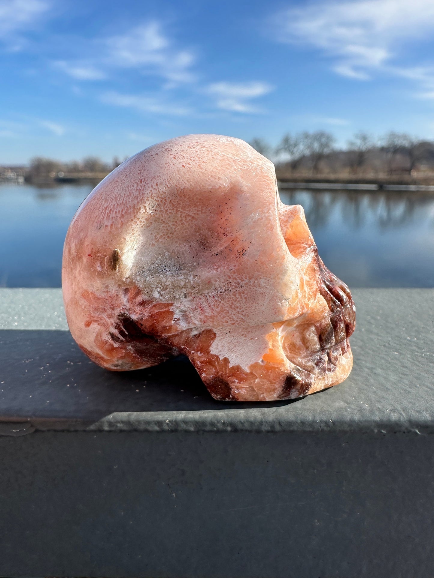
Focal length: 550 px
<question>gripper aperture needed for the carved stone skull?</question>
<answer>A gripper closing on the carved stone skull needs an opening of about 2.3 inches.</answer>
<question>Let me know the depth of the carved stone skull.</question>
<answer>Seen from the camera, the carved stone skull lies at a depth of 5.0 inches.</answer>
